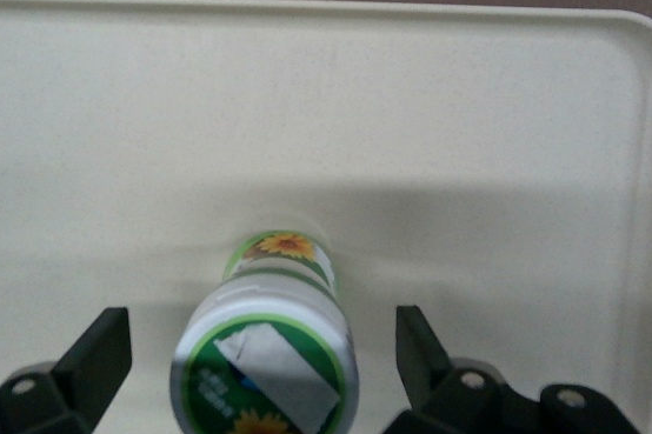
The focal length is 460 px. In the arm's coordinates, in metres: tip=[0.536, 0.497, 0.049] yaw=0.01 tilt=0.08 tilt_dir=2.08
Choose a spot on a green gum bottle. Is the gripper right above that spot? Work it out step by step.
Green gum bottle: at (265, 348)
Where the gripper would land: (265, 310)
Gap right in the picture: about 0.003 m
Gap up in the picture: about 0.002 m
Picture right, in the arm's axes = (cos(yaw), sin(yaw)) = (cos(0.01), sin(0.01)) = (1.000, 0.010)
Picture up, in the arm's axes = (-sin(yaw), cos(yaw)) = (-0.010, 1.000)
Move = gap right * picture right + gap up * picture up = 0.003 * (1.000, 0.010) + 0.002 * (-0.010, 1.000) = (0.003, 0.002) m
Goal = tip + move = (0.536, 0.497) + (0.003, 0.002) = (0.539, 0.499) m
Distance to move = sqrt(0.003^2 + 0.002^2) = 0.004 m
Lined up (within 0.02 m)? 0.004 < 0.02, so yes
